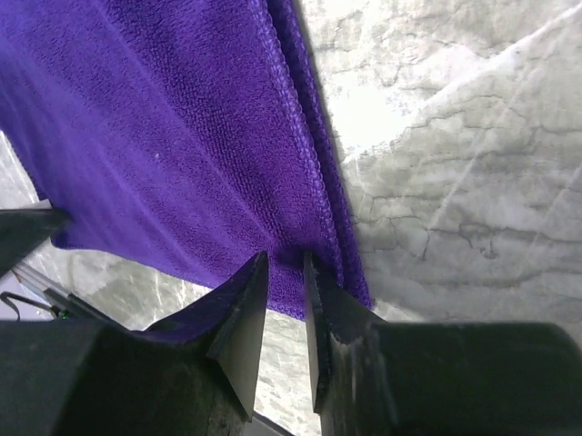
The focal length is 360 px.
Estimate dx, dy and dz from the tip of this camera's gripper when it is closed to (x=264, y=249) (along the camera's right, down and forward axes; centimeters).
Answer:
(-1.0, -0.4, 0.8)

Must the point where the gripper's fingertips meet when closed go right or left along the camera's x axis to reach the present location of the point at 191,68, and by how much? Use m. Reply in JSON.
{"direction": "left", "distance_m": 0.033}

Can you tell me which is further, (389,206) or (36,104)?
(36,104)

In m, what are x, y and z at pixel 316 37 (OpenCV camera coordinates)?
(0.005, -0.052, 0.103)

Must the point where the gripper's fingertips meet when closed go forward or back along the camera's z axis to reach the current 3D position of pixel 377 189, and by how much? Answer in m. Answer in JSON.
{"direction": "back", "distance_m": 0.033}

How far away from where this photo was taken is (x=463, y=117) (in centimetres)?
9.1

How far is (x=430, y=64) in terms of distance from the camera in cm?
8.9

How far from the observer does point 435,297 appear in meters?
0.12

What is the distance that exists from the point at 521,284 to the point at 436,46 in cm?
7.1

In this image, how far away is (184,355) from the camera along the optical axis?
0.05m

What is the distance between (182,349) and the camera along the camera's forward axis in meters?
0.05

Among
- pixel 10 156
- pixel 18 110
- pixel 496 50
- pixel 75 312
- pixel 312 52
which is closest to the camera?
pixel 496 50

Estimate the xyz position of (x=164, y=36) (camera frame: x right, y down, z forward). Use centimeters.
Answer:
(-4.8, -6.5, 12.8)

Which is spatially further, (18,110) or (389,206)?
(18,110)

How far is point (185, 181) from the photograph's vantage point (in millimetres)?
168

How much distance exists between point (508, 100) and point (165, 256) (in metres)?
0.20

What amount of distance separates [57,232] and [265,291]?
0.752 ft

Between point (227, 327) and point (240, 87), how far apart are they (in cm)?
8.0

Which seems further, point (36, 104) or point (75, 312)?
point (75, 312)

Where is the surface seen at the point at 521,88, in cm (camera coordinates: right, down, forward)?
(5.1, -2.9, 8.1)

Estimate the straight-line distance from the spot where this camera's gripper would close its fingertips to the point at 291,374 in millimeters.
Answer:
102

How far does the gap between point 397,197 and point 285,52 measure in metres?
0.06

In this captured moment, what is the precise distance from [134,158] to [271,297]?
10.0 centimetres

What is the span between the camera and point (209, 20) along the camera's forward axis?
114mm

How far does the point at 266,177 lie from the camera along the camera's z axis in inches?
5.35

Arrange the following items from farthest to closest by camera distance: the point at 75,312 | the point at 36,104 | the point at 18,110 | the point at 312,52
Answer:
the point at 75,312 → the point at 18,110 → the point at 36,104 → the point at 312,52

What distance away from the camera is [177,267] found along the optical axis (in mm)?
216
